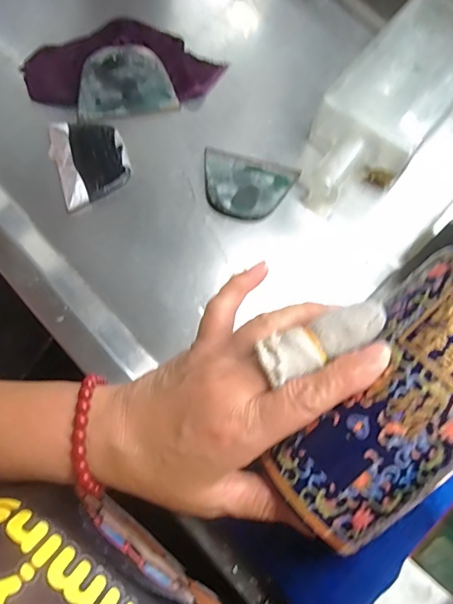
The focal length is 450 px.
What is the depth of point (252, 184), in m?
0.378
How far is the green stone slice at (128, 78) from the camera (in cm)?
39.7
